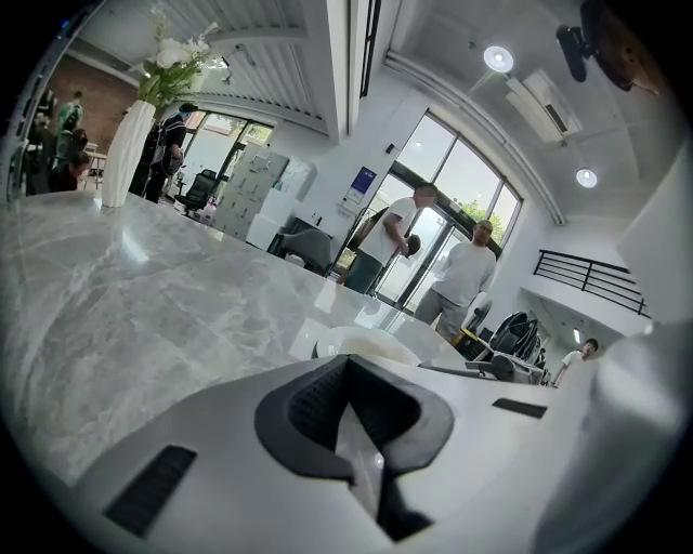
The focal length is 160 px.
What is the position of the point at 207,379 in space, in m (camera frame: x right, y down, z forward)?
(-0.112, 0.083, 0.096)

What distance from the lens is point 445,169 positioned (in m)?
2.892

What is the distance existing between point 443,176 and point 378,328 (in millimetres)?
4001

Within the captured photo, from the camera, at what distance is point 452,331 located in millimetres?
1363

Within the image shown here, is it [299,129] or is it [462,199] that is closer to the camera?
[299,129]

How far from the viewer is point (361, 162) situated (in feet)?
8.706

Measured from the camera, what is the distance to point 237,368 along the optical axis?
4.80 inches

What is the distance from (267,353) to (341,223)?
2959 millimetres

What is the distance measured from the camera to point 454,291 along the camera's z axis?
1.399 meters

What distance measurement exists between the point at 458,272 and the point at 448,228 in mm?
2365

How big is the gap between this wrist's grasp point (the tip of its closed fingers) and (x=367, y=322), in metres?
0.261

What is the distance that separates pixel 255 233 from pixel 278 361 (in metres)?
2.812

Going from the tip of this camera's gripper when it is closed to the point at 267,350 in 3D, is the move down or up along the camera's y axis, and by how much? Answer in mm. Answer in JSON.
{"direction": "down", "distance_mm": 27}

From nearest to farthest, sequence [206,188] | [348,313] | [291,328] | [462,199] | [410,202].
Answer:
[291,328]
[348,313]
[410,202]
[206,188]
[462,199]

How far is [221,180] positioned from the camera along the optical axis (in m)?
2.870

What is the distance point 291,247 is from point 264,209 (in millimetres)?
1550

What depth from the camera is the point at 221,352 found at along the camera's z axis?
125 mm

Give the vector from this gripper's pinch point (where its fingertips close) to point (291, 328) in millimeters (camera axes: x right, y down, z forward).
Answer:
(-84, 19, 106)

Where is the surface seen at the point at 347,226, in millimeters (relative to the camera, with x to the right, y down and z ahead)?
(12, -923, 2938)

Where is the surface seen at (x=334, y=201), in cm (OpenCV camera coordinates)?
(-22.4, -136.5, 281.9)

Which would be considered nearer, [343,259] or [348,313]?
[348,313]

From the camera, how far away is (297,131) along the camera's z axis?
2.477 meters

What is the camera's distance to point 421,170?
2.914 m

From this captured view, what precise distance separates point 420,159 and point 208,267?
4.026 m

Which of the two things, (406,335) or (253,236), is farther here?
(253,236)

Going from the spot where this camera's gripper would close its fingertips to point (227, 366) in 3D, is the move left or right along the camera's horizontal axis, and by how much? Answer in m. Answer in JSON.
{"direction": "left", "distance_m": 0.114}

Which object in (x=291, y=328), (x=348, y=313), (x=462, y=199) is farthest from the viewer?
(x=462, y=199)
